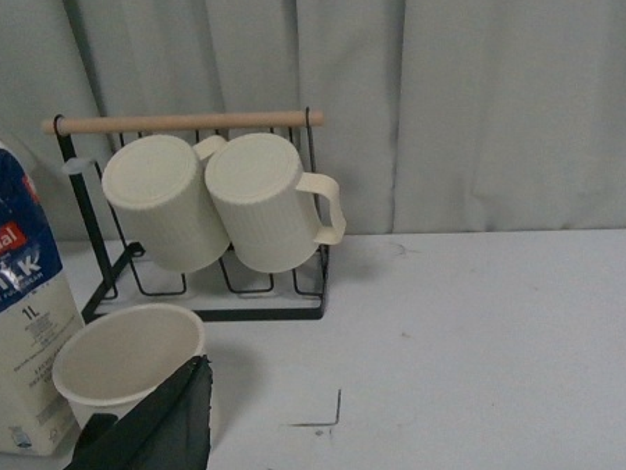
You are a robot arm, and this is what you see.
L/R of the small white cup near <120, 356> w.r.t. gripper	Left
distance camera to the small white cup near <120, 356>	40.8 cm
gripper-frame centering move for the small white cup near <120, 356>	Left: 19.3 cm, then down: 21.3 cm
